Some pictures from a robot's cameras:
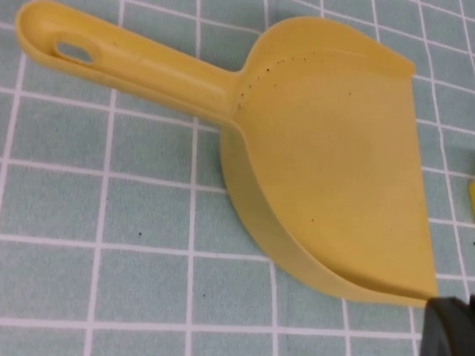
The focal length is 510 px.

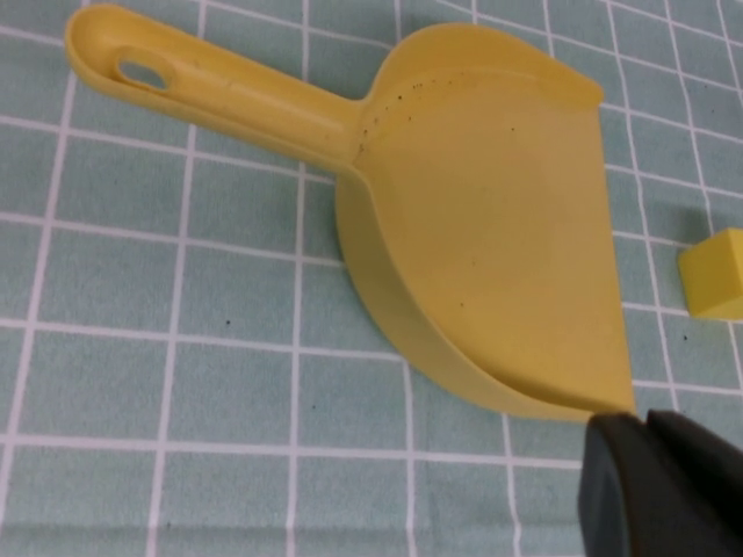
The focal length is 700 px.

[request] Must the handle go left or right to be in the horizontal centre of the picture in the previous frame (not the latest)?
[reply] Right
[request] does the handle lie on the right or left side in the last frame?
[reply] Left
